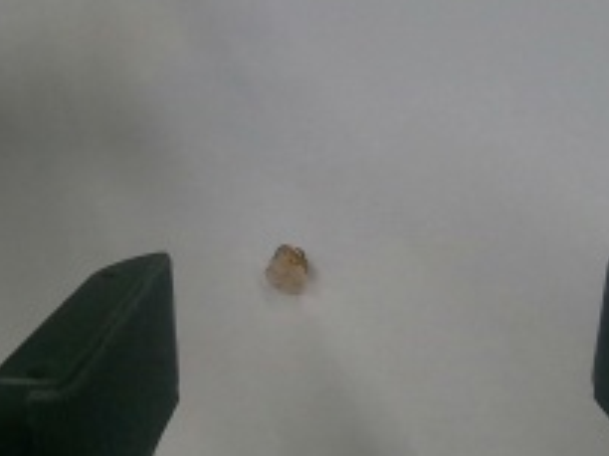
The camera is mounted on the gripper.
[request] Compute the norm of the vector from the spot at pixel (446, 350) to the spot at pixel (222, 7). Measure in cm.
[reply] Approximately 19.6 centimeters
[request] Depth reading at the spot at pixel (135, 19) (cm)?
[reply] Approximately 29.6 centimeters
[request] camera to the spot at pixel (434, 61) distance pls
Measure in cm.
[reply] Approximately 25.2 centimeters
